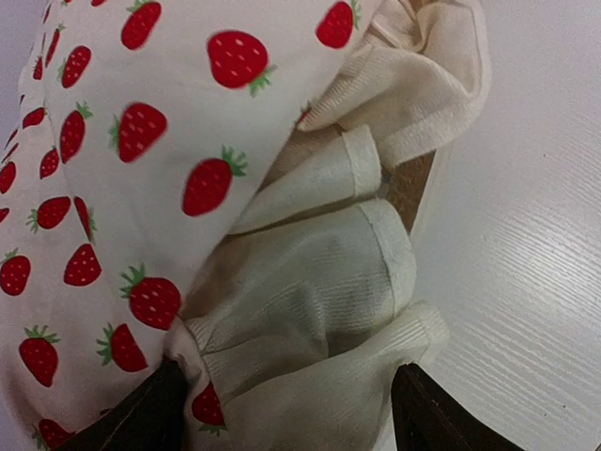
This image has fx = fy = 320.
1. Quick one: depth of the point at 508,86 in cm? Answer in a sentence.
By my estimate, the point at 508,86 is 18.9 cm from the camera.
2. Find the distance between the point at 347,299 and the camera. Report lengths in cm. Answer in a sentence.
The camera is separated from the point at 347,299 by 9.7 cm.
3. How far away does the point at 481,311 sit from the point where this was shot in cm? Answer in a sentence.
The z-distance from the camera to the point at 481,311 is 18.7 cm.
